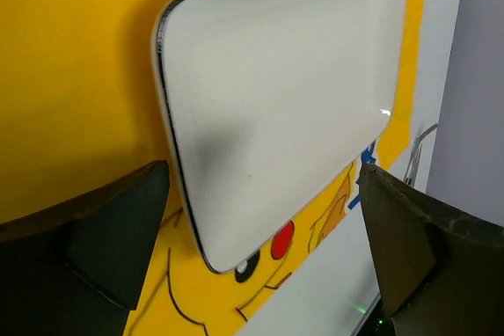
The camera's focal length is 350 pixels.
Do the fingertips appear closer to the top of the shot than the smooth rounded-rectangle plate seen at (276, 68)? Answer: no
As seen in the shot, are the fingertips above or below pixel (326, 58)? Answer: below
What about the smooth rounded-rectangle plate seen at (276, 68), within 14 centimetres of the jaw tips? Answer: yes
